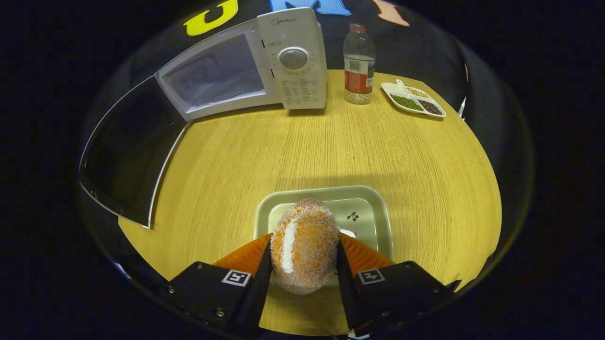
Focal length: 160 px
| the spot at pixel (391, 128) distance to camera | 8.9 in |
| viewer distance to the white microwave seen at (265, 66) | 7.8 in |
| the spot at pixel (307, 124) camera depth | 10.0 in |
